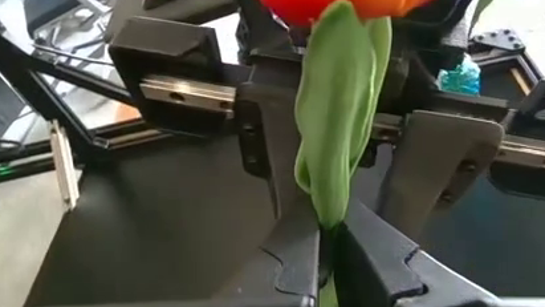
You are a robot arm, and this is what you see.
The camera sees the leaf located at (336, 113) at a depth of 88 millimeters.
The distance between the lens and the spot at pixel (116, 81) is 686 millimeters.
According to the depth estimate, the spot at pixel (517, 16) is 2054 millimeters from the camera.
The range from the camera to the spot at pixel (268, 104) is 141 millimeters.
